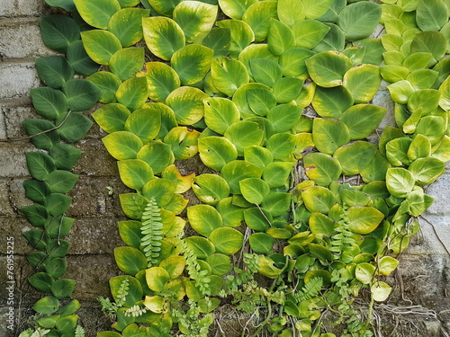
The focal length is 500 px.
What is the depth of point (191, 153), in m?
1.023
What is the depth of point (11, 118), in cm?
103.9
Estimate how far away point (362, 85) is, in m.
0.997
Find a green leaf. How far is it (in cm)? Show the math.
Position in the image: (363, 119)
Endpoints: (346, 126), (385, 109)
Apparent span = sqrt((385 - 346)^2 + (126 - 109)^2) = 43 px
Physical span ≈ 8.5 cm
Depth = focal length * physical span / apparent span = 500 * 8.5 / 43 = 98.8 cm
